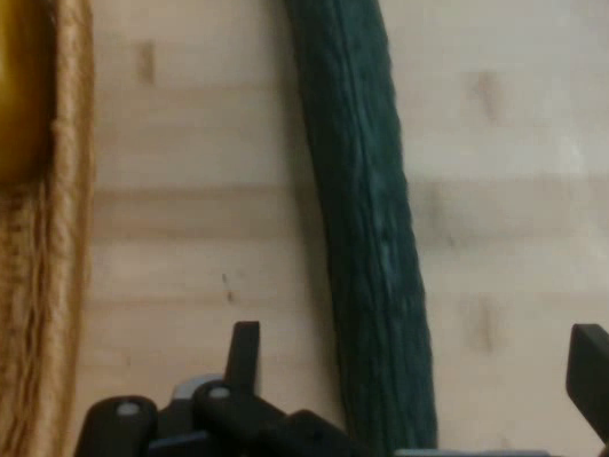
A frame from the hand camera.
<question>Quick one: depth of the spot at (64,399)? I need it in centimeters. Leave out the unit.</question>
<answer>22.4</answer>
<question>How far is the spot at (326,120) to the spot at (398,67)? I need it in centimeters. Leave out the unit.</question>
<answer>5.9</answer>
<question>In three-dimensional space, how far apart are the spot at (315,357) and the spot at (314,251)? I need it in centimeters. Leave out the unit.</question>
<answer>4.4</answer>
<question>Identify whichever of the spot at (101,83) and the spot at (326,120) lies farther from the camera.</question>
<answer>spot at (101,83)</answer>
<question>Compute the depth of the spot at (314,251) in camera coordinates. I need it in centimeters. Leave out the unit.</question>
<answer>28.9</answer>
